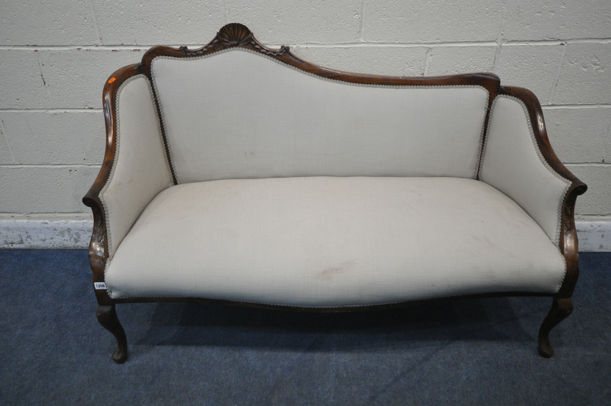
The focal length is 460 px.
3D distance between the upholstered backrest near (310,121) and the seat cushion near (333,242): 0.49 meters
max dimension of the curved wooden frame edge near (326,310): 1.22 meters
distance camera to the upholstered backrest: 1.58 meters
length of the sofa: 1.48 meters
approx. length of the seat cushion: 1.21 meters
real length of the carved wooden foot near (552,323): 0.18 meters
